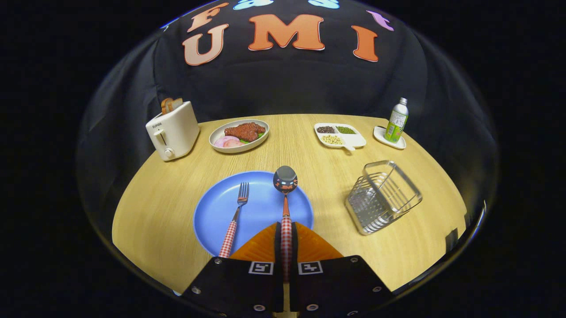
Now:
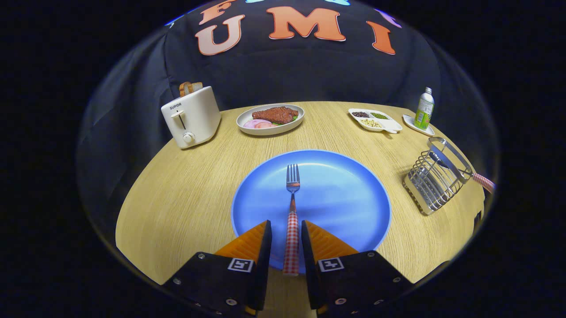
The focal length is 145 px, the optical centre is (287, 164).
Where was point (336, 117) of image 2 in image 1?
[301, 133]
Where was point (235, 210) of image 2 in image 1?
[196, 218]
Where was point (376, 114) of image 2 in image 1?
[342, 128]
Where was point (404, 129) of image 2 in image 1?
[369, 144]
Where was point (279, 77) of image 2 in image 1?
[256, 90]
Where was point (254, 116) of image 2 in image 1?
[226, 133]
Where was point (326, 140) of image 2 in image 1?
[282, 158]
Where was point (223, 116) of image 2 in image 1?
[202, 129]
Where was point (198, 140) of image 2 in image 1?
[177, 154]
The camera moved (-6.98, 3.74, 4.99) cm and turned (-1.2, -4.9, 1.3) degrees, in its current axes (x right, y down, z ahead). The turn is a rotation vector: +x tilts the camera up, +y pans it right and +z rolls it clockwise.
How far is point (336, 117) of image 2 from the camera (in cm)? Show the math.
In image 1: (301, 133)
Lens distortion: too large to triangulate
Depth: about 41.6 cm
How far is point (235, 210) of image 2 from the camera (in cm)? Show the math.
In image 1: (196, 218)
Lens distortion: too large to triangulate
Depth: about 16.5 cm
